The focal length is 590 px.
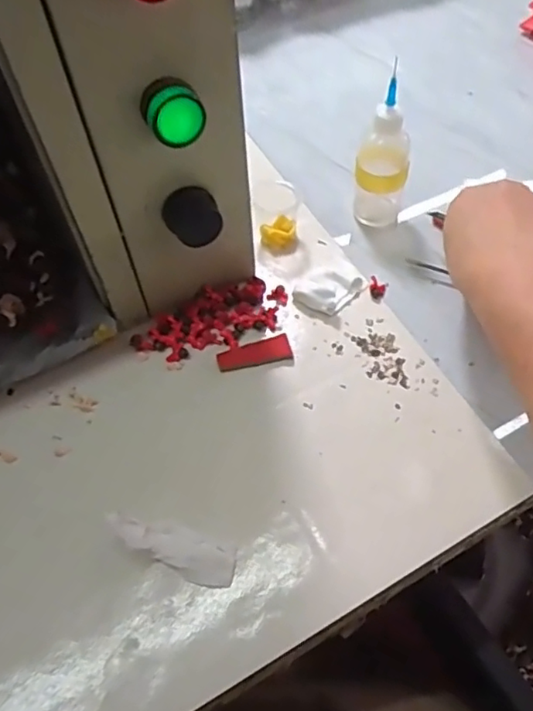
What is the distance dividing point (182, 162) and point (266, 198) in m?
0.15

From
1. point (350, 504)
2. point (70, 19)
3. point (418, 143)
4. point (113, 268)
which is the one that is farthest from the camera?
point (418, 143)

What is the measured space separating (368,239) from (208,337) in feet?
0.50

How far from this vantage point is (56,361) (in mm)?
401

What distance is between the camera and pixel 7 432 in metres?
0.38

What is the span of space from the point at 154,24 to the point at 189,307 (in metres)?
0.18

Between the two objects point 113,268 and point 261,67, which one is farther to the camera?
point 261,67

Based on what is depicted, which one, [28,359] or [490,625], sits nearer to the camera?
[28,359]

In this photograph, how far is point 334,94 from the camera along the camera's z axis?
0.58m

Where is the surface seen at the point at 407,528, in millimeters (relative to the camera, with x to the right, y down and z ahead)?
(82, 101, 327)

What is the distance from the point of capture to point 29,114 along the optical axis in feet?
0.97

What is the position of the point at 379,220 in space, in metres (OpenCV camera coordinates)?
(0.091, -0.106, 0.474)

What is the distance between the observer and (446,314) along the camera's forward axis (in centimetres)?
41.6

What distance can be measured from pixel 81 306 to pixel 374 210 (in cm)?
22.9

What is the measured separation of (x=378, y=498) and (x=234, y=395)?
11.7 centimetres

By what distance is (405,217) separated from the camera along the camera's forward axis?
0.47 meters

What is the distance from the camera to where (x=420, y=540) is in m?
0.32

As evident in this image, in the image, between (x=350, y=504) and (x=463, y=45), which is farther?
(x=463, y=45)

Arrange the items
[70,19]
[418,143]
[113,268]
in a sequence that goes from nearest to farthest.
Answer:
1. [70,19]
2. [113,268]
3. [418,143]

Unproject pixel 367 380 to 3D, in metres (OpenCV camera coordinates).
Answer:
(0.068, 0.017, 0.388)

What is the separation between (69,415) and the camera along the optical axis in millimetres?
384

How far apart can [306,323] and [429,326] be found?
0.286 ft

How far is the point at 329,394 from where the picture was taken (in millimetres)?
384
